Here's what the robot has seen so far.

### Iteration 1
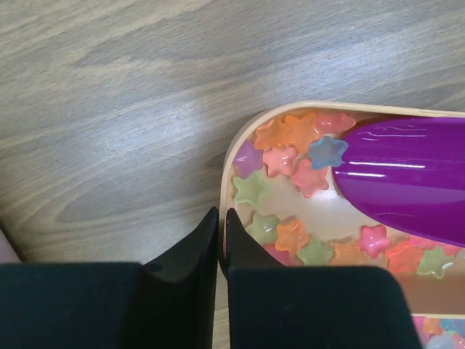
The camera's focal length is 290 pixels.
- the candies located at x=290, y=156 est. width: 1.8 cm

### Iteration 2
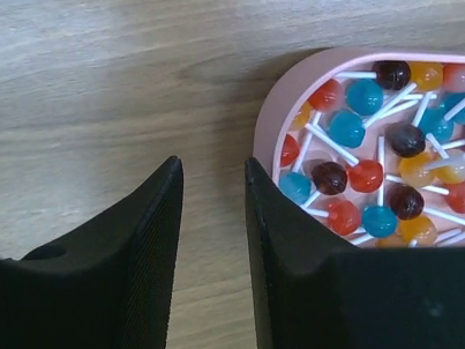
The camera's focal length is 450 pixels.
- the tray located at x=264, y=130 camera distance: 17.3 cm
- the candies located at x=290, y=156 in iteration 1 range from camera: 15.9 cm
